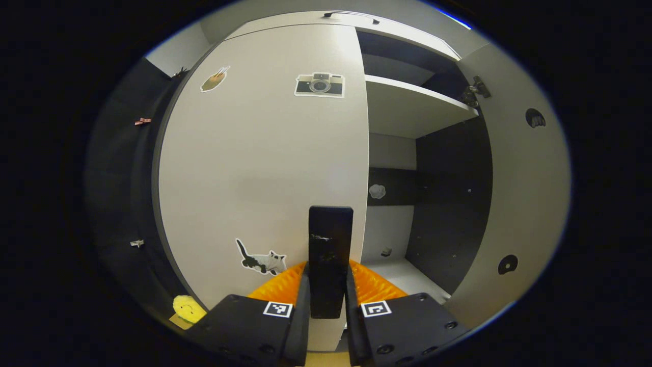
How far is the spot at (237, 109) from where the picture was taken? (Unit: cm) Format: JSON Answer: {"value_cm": 13.4}
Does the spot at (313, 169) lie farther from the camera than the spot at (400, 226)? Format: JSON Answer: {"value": false}
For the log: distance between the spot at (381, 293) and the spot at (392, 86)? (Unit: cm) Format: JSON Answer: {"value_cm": 26.9}
